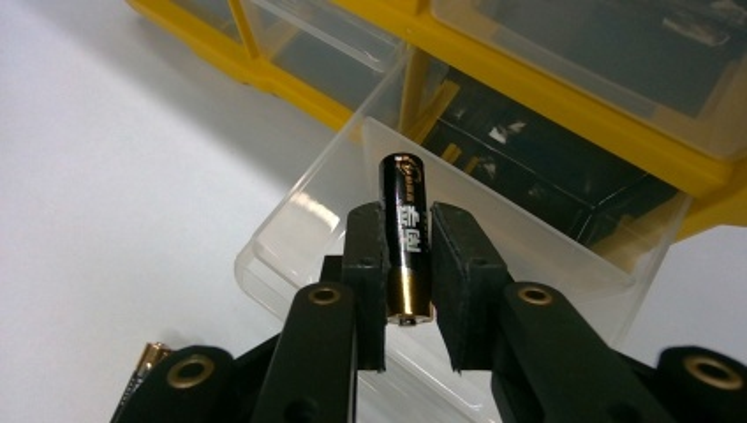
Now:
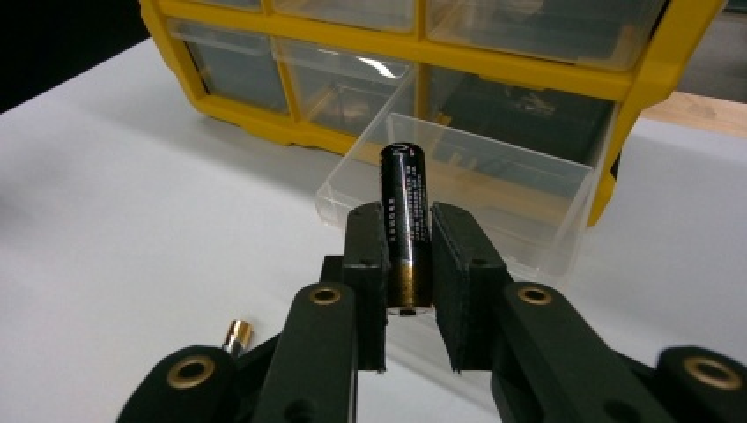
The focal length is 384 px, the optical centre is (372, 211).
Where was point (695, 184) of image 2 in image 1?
[736, 229]
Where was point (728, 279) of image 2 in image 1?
hidden
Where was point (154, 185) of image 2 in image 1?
[71, 117]
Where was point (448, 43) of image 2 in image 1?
[459, 30]
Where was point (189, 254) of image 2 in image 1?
[108, 228]
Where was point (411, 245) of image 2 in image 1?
moved
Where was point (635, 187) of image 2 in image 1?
hidden
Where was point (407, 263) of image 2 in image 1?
moved
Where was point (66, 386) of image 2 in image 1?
out of view
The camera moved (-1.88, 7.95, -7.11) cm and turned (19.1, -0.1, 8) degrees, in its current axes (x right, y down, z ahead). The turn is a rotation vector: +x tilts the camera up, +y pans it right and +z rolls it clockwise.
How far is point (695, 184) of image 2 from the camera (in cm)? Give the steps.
Match in image 1: (736, 229)
Lens distortion: small
Without the rotation = (736, 229) rotated by (-19.1, 0.1, -8) degrees = (764, 308)
Disparity in y = 308 - 184 = 124 px
Pixels from centre = 308 - 211 = 97 px
Depth = (focal length * move down - pixels from centre * move ahead) / disparity = (384 * 7.95 - 97 * (-7.11)) / 124 = (3052.8 - (-689.67)) / 124 = 3742.47 / 124 = 30.2 cm
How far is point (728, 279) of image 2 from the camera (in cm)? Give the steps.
Match in image 1: hidden, so can't triangulate
Depth: about 24.5 cm
